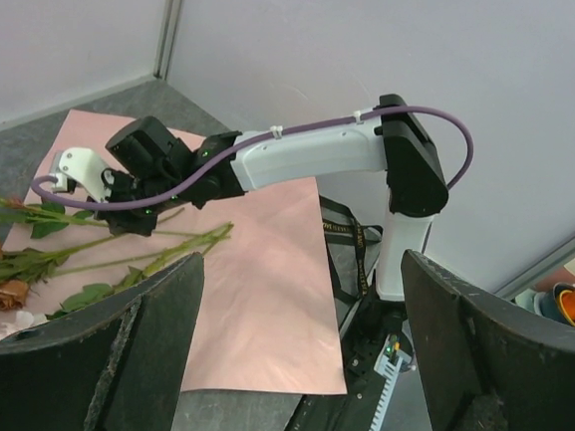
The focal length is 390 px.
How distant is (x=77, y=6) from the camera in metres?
0.723

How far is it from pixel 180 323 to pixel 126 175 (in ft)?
1.544

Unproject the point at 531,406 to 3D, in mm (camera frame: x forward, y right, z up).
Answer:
(62, 40, -32)

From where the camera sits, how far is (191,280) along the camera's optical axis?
13.5 cm

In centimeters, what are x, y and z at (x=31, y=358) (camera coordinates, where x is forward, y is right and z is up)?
(5.8, -3.7, -2.1)

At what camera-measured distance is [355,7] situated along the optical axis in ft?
2.417

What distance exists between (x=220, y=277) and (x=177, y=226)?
12.9 cm

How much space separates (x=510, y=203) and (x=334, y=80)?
0.455 meters

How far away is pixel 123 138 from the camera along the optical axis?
0.455m

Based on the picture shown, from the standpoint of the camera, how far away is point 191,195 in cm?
48.8

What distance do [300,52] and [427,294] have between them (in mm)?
815

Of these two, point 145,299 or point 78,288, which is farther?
point 78,288

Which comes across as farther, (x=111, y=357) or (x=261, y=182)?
(x=261, y=182)

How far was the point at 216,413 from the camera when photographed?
21.69 inches

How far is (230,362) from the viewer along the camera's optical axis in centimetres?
59.0

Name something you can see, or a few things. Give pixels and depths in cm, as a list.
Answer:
- paper (251, 298): 67.5 cm

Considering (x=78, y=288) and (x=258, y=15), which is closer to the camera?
(x=78, y=288)

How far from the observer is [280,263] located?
75.0 centimetres
